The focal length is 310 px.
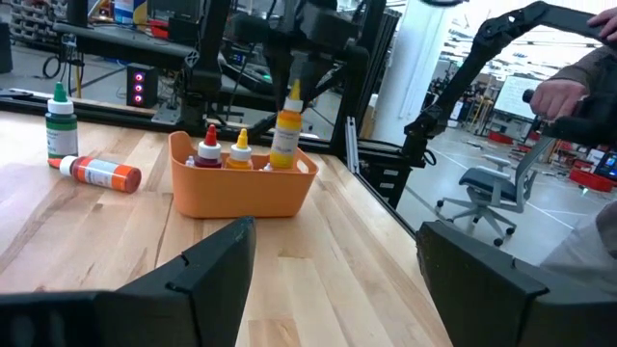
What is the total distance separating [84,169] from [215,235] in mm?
446

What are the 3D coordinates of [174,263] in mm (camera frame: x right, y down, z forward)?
(-30, 19, 69)

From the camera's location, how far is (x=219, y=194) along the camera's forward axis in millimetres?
416

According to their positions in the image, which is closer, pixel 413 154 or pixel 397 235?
pixel 397 235

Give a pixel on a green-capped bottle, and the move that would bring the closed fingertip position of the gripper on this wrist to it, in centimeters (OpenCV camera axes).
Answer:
(61,122), offset (-37.0, -9.6, 33.4)

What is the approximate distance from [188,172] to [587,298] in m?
0.392

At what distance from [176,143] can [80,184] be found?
5.83 inches

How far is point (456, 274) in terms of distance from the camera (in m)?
0.082

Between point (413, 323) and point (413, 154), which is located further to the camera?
point (413, 154)

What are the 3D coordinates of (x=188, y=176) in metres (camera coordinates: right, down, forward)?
(-0.155, 0.001, 0.393)

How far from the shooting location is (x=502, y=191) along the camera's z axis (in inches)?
74.81

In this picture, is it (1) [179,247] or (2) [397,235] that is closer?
(1) [179,247]

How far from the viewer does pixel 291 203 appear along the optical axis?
1.530 feet

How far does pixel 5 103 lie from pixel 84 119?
0.429 feet

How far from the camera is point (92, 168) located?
42.8cm

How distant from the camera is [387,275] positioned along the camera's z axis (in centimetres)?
41.2

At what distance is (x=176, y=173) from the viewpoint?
394 millimetres

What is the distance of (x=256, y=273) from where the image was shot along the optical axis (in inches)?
14.18
